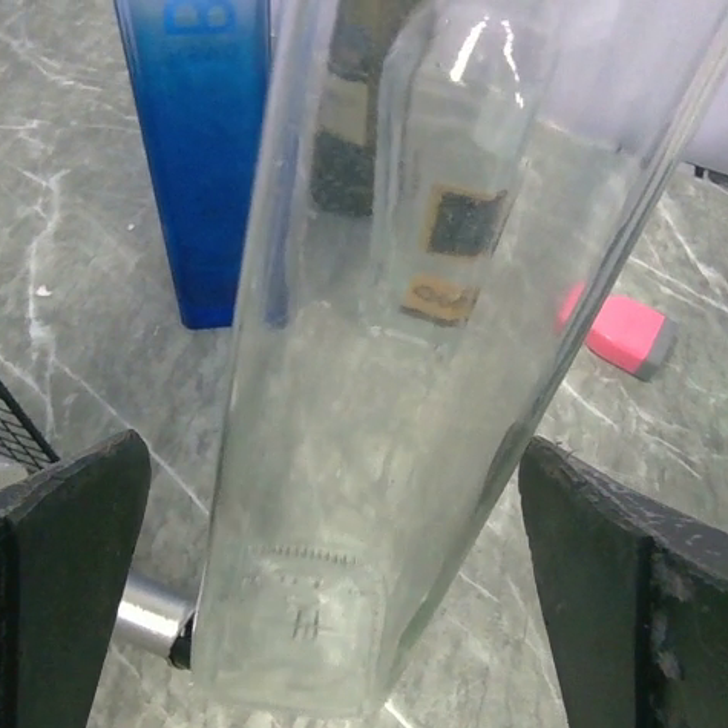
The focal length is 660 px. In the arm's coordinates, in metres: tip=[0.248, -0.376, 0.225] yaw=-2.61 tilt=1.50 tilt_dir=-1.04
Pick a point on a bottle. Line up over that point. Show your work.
Bottle: at (195, 42)
Where the gripper would land: (310, 659)
Error right in the image ≈ -0.061 m
Error up in the image ≈ 0.188 m
Image right, in the arm's axes = (cos(yaw), sin(yaw)) = (cos(-2.61), sin(-2.61)) = (-0.862, -0.507)
Image up, in the arm's axes = (-sin(yaw), cos(yaw)) = (0.507, -0.862)
Move = error right × image right + error up × image up = -0.061 × (-0.862, -0.507) + 0.188 × (0.507, -0.862) = (0.148, -0.131) m
New position = tip + move = (0.248, -0.376) + (0.148, -0.131) = (0.396, -0.507) m
Distance to move = √(0.148² + (-0.131)²) = 0.198 m
Already lined up (within 0.02 m)? 0.198 ≥ 0.02, so no
